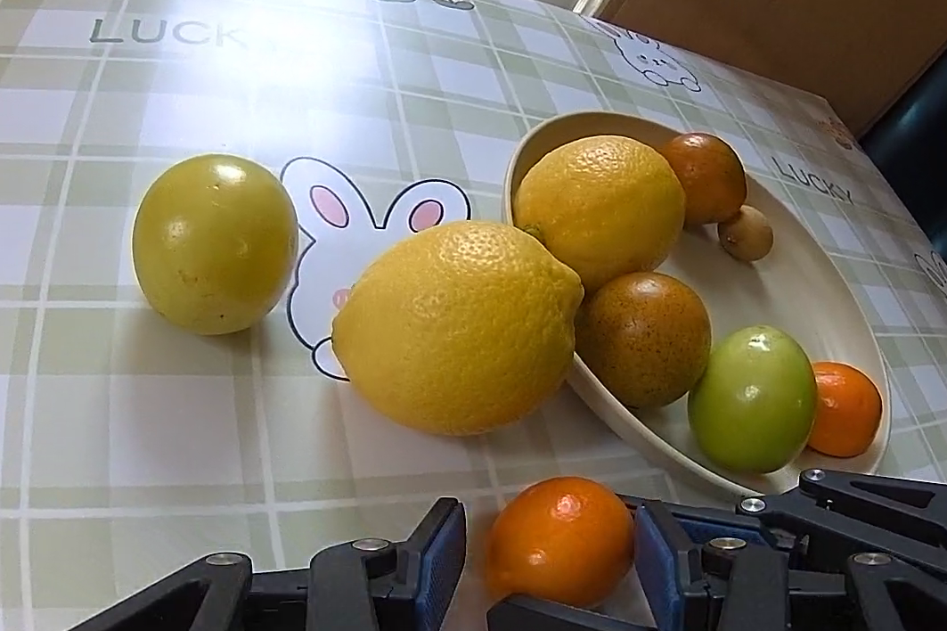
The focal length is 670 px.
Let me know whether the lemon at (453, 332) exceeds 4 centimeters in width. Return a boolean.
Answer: True
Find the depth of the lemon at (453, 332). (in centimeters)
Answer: 15.1 centimeters.
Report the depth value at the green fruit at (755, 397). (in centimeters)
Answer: 20.2 centimeters.
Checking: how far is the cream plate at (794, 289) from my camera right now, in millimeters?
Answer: 319 millimeters.
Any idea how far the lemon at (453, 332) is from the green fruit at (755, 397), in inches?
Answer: 4.0 inches.
